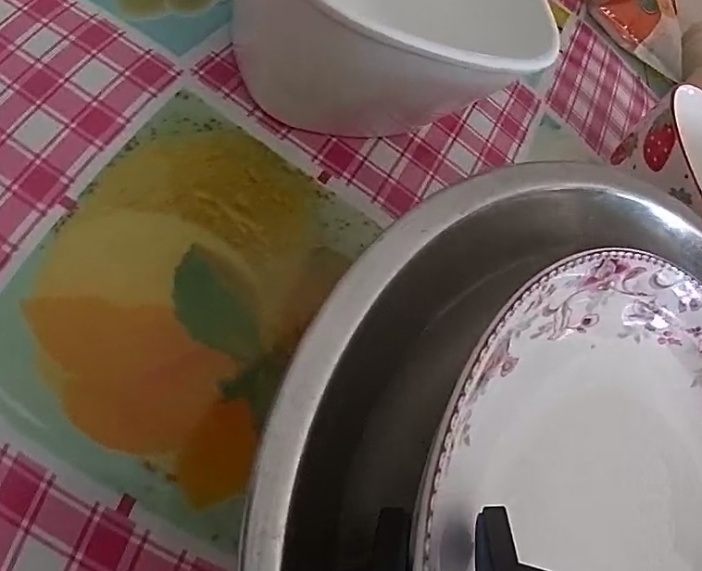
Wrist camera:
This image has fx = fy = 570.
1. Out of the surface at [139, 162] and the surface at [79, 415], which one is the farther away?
the surface at [139, 162]
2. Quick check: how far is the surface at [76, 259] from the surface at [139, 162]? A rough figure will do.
36 mm
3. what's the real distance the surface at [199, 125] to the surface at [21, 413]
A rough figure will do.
101 mm
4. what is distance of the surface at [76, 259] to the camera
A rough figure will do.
142 mm
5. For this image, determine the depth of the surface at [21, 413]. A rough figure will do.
121 mm
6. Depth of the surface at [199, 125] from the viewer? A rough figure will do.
174 mm
